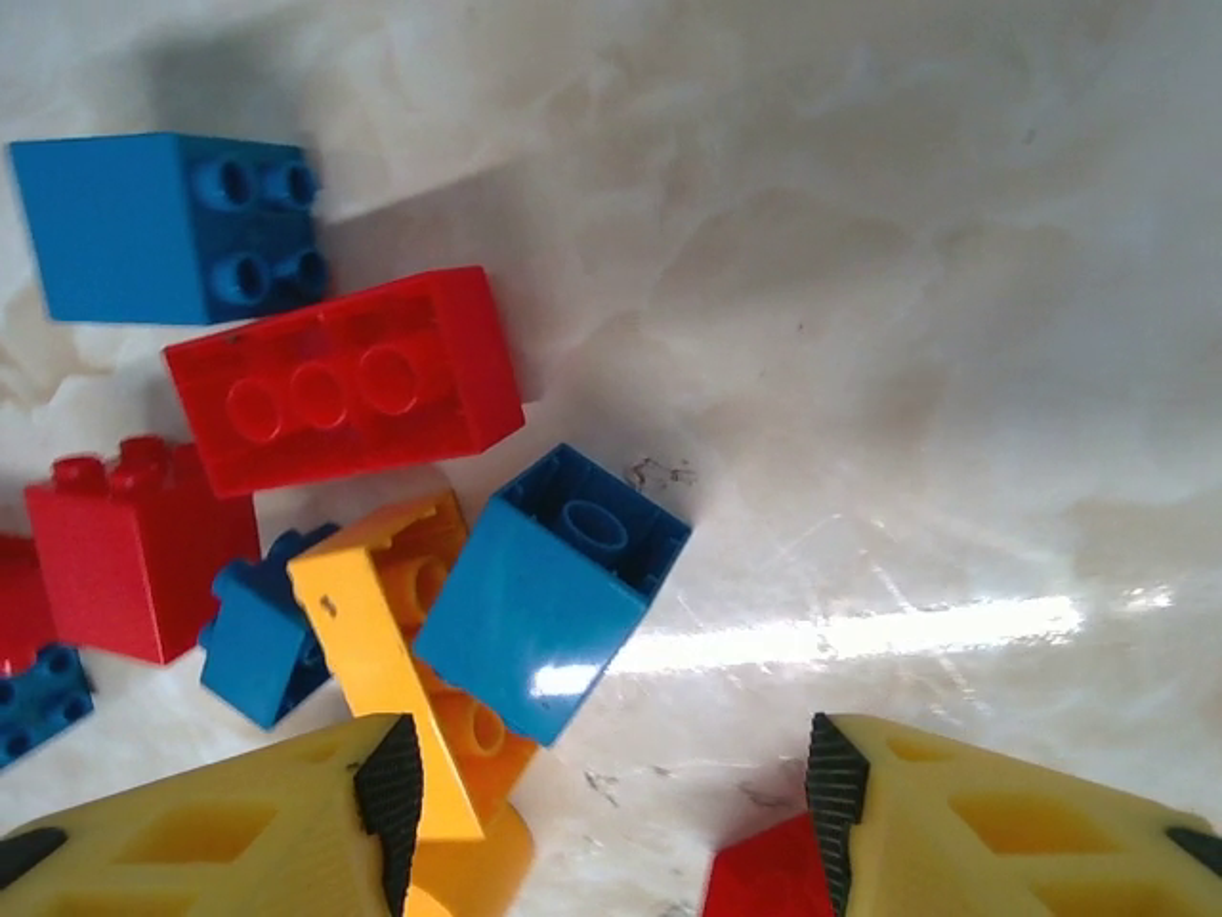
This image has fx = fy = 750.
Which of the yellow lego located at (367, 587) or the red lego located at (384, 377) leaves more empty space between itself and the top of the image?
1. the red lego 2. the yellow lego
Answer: 2.
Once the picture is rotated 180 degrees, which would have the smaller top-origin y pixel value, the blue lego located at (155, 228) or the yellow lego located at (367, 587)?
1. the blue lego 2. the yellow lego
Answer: 2.
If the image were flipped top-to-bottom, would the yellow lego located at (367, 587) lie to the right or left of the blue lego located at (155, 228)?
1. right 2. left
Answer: 1.
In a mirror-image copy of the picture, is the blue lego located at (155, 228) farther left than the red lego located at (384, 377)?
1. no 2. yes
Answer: 1.
